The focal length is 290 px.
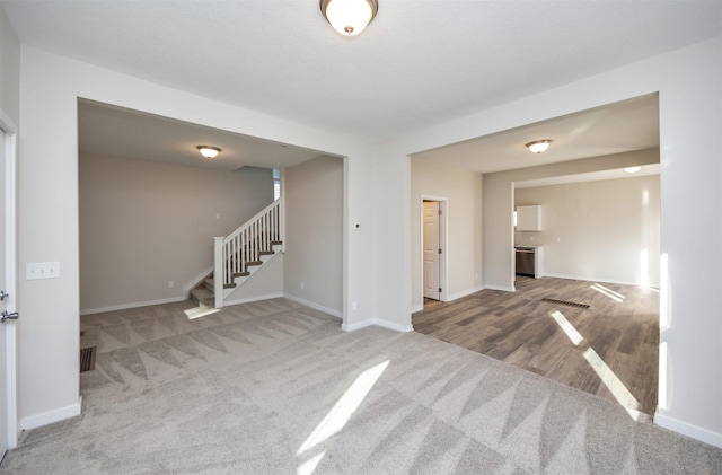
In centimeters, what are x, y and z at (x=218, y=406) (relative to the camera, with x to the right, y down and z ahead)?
(-118, 140, 240)

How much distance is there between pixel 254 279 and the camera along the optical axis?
5953 millimetres

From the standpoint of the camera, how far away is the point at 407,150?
4.11 meters

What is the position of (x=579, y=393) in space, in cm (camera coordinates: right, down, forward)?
(195, 139, 259)

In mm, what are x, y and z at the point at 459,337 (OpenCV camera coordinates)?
(1341, 1364, 3938)

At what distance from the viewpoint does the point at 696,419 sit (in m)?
2.04

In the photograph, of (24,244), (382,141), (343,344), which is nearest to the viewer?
(24,244)

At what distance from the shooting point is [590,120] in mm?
3434

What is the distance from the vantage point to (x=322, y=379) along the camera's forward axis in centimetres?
283

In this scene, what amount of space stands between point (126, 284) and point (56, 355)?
387 centimetres

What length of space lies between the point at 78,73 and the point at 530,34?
137 inches

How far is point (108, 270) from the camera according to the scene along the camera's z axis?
531 centimetres

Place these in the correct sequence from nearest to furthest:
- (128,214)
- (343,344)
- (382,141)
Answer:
(343,344), (382,141), (128,214)

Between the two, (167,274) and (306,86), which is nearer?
(306,86)

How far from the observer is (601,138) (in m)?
4.14

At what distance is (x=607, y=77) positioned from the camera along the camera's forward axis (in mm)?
2463

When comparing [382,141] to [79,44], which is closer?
[79,44]

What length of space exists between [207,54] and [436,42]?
68.6 inches

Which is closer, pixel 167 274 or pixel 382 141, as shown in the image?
pixel 382 141

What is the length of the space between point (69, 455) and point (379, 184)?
4072mm

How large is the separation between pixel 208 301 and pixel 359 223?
3350mm

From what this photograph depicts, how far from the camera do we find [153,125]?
3748mm

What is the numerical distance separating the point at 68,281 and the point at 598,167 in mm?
7386
